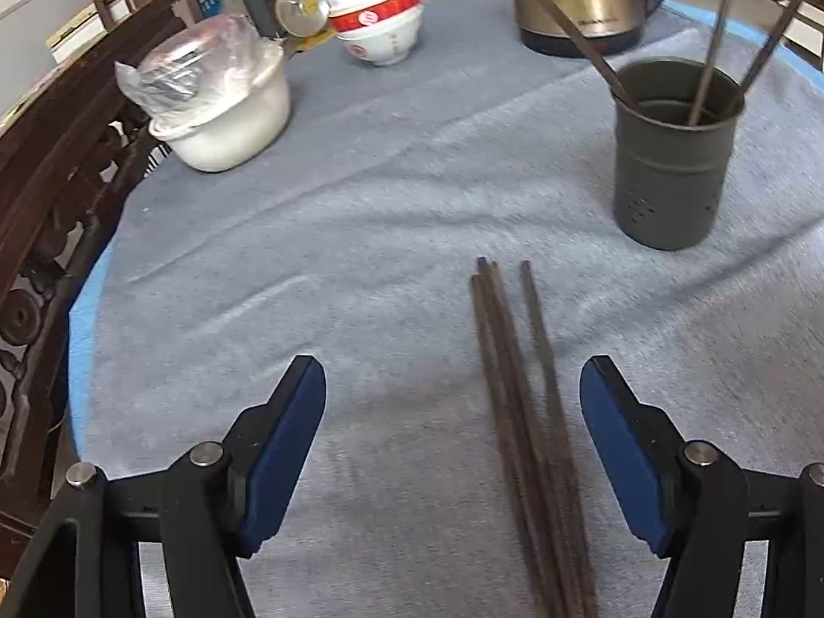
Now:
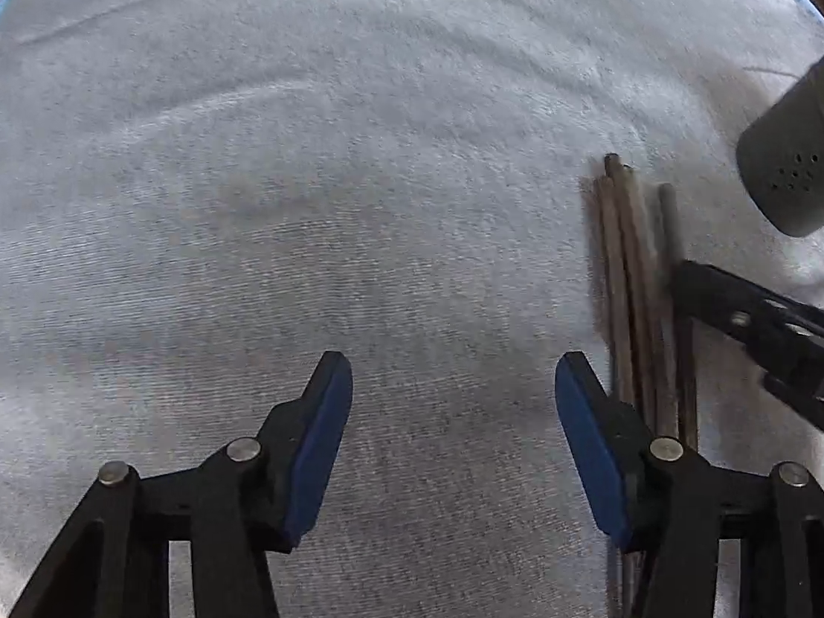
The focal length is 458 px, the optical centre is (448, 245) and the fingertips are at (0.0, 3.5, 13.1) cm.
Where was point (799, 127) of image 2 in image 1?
[623, 169]
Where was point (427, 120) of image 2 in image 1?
[371, 279]
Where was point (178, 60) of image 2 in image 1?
[232, 280]
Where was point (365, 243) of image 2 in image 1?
[341, 358]
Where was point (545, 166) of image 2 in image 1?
[445, 282]
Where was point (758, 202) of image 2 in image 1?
[633, 237]
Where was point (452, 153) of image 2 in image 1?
[385, 294]
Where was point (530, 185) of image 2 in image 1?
[435, 297]
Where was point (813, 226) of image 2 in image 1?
[689, 232]
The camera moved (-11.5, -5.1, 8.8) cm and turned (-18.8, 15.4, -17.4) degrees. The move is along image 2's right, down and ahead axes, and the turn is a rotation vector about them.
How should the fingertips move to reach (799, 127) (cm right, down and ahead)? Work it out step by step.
Match in image 1: (623, 169)
Lens distortion: too large to triangulate
Depth ≈ 17.2 cm
Right of the camera ≈ 17.4 cm
Down from the camera ≈ -5.9 cm
From the fingertips = (right, down, depth) - fingertips = (17.4, -5.9, 17.2) - (0.0, 3.5, 13.1) = (17.4, -9.4, 4.1) cm
Between the fingers? no
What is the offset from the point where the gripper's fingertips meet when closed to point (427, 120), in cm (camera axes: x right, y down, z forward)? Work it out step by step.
Match in image 1: (371, 279)
Lens distortion: small
Without the rotation = (371, 279) rotated by (18.8, -15.4, 17.4) degrees = (247, 75)
Parallax in x = 247 - 427 = -180 px
Pixels from centre = 247 - 448 = -201 px
Depth = (focal length · move right - pixels from centre · move ahead) / parallax = (458 · (-11.5) - (-201) · 8.8) / (-180) = (-5267 - (-1768.8)) / (-180) = -3498.2 / (-180) = 19.4 cm
Right of the camera = (x - centre x) · depth / focal length = (427 - 448) · 19.4 / 458 = -0.9 cm
Down from the camera = (y - centre y) · depth / focal length = (120 - 245) · 19.4 / 458 = -5.3 cm
From the fingertips = (right, down, depth) - fingertips = (-0.9, -5.3, 19.4) - (0.0, 3.5, 13.1) = (-0.9, -8.8, 6.3) cm
Between the fingers? no
